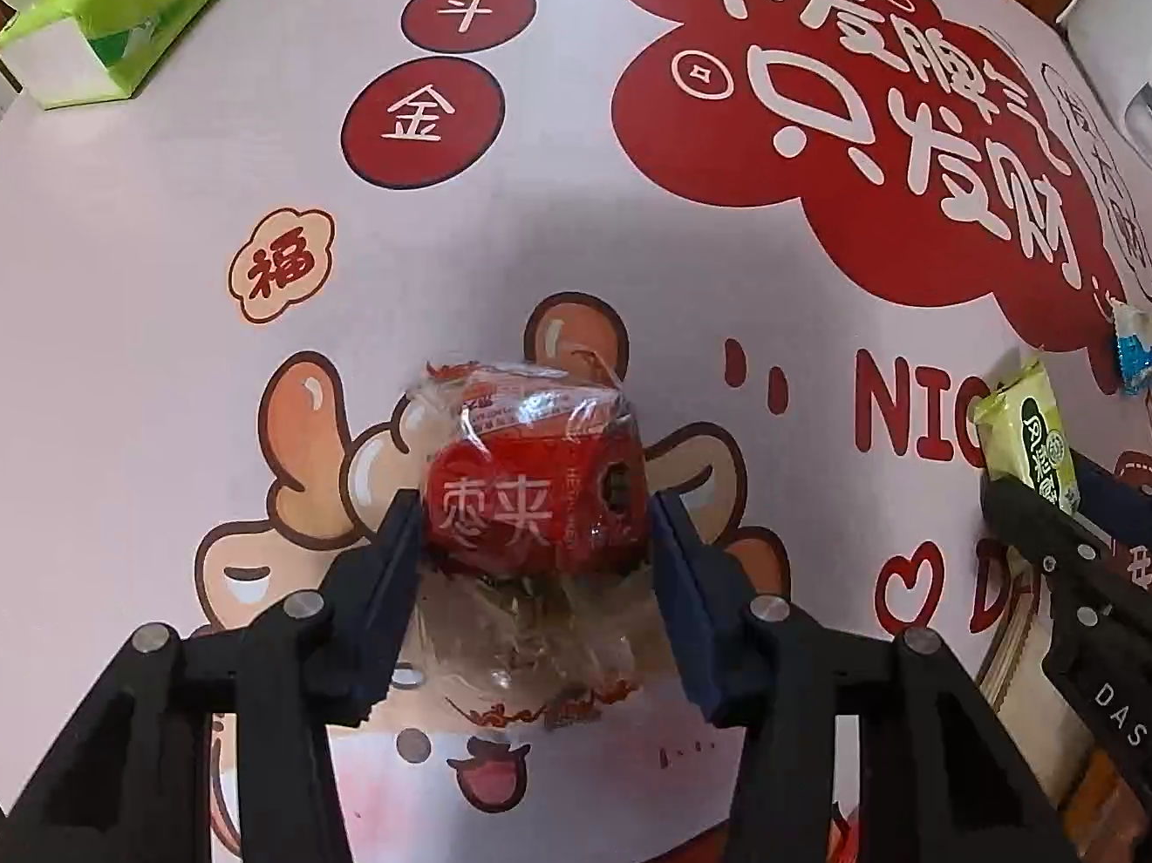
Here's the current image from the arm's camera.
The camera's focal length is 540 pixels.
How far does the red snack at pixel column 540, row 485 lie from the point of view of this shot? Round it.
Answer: approx. 10cm
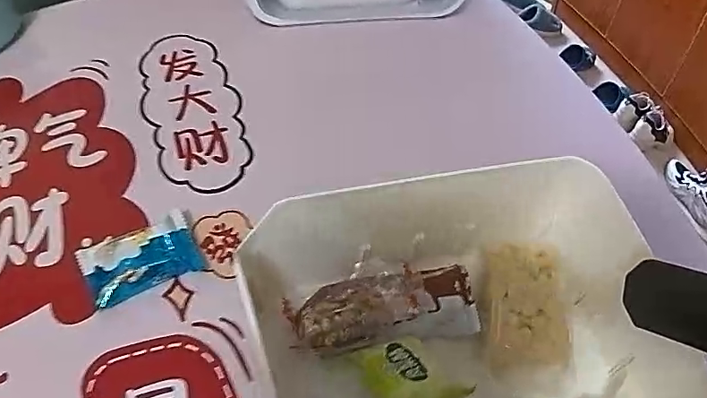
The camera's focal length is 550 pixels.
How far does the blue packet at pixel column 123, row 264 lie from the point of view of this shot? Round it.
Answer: approx. 35cm
